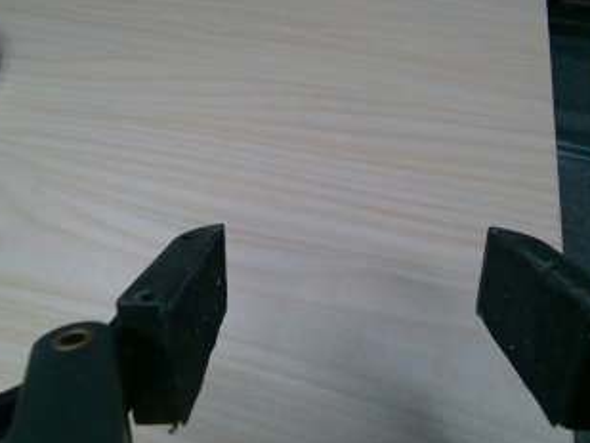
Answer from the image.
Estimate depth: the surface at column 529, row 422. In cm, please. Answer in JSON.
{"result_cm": 12.5}
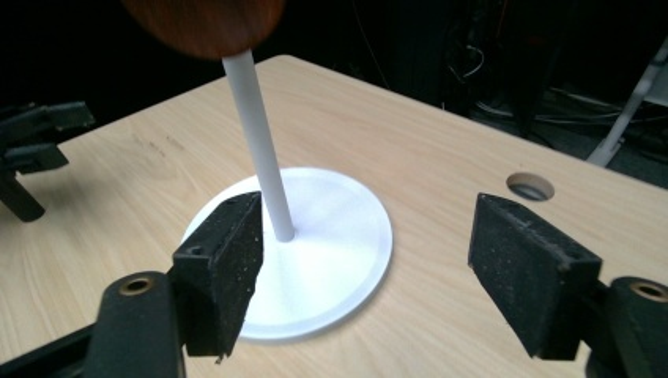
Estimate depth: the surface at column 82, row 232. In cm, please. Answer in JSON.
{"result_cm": 37.8}
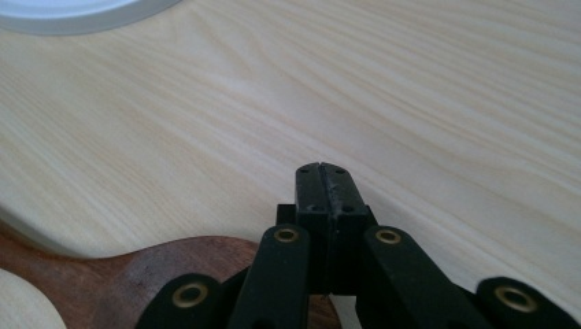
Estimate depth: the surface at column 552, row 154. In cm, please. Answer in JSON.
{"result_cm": 14.3}
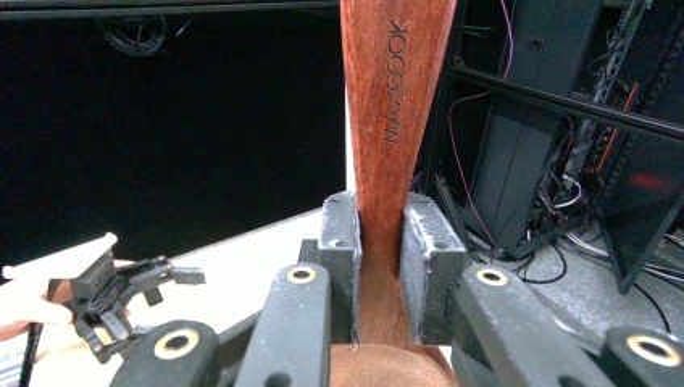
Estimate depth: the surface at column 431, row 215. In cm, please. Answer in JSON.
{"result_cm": 8.4}
